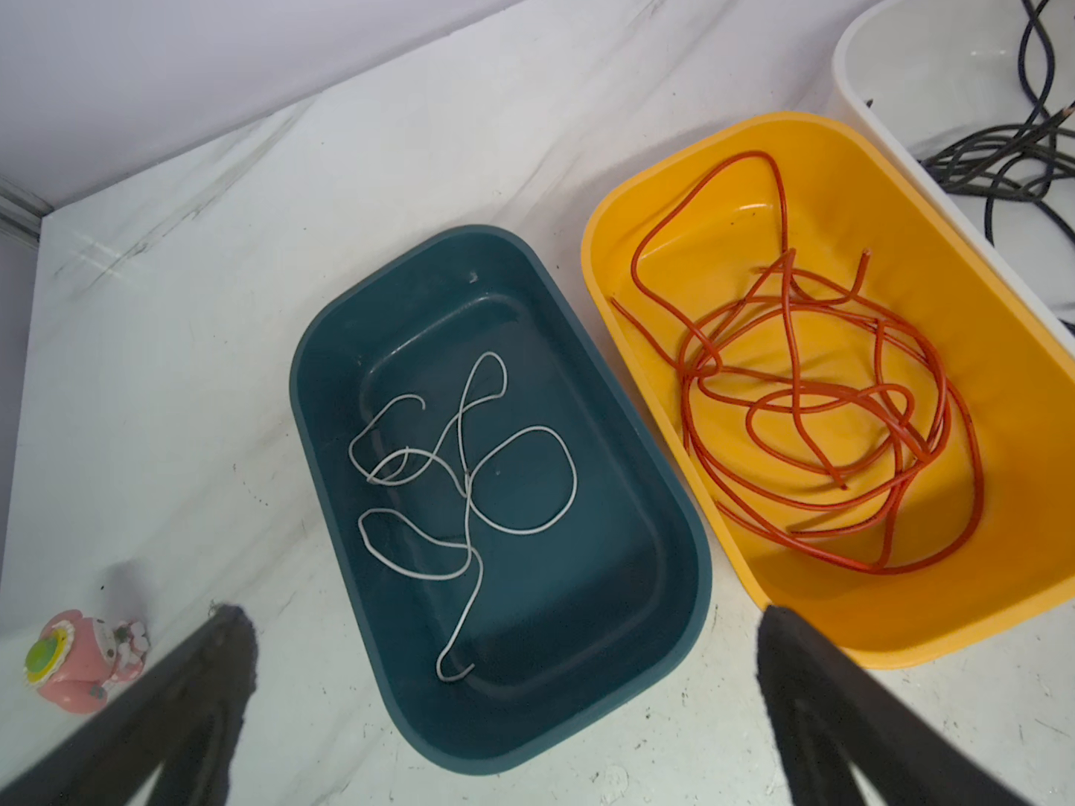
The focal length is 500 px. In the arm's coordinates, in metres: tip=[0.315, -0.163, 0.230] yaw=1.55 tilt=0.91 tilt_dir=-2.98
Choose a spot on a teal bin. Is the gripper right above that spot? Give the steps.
Teal bin: at (304, 391)
Going straight down, the gripper lands at: (590, 611)
Error right in the picture ≈ -0.154 m
Error up in the picture ≈ 0.112 m
Picture right, in the arm's axes = (cos(yaw), sin(yaw)) = (cos(1.55), sin(1.55)) = (0.021, 1.000)
Picture up, in the arm's axes = (-sin(yaw), cos(yaw)) = (-1.000, 0.021)
Move = error right * picture right + error up * picture up = -0.154 * (0.021, 1.000) + 0.112 * (-1.000, 0.021) = (-0.115, -0.152) m
New position = tip + move = (0.315, -0.163) + (-0.115, -0.152) = (0.200, -0.315) m
Distance to move = sqrt((-0.115)^2 + (-0.152)^2) = 0.191 m
Lined up (within 0.02 m)? 0.191 >= 0.02, so no
